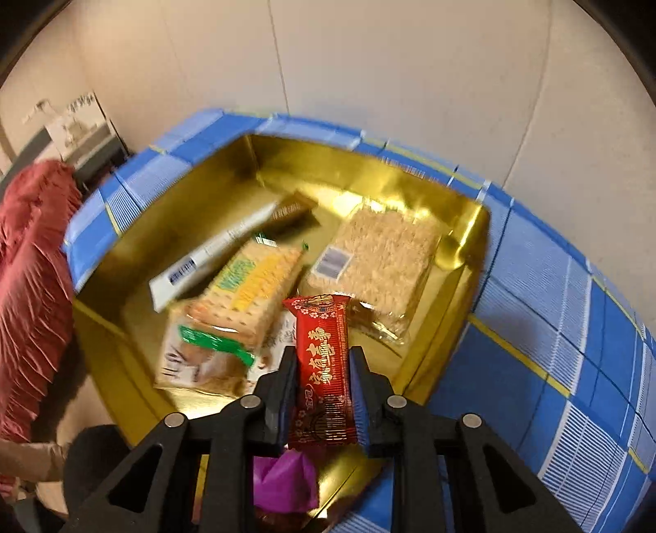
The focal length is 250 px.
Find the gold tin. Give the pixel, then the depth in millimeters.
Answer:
[458,262], 177 millimeters

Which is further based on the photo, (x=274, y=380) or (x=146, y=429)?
(x=146, y=429)

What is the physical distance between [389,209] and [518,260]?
136 millimetres

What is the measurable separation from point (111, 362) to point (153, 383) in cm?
5.9

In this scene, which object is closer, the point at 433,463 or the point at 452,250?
the point at 433,463

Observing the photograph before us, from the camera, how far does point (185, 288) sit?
0.628 feet

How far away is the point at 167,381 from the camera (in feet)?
0.43

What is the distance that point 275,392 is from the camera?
0.264 feet

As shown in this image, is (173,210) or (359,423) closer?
(359,423)

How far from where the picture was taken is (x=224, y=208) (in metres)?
0.24

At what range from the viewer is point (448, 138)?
0.26 meters

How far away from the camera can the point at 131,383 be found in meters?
0.16

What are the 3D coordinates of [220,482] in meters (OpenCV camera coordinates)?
(-0.024, 0.046, 0.042)

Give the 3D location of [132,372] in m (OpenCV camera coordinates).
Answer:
(-0.164, 0.073, 0.162)

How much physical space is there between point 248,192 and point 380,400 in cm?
24.6

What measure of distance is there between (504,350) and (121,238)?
347 millimetres

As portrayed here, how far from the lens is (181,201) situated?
0.23 m

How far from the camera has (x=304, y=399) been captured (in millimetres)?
100
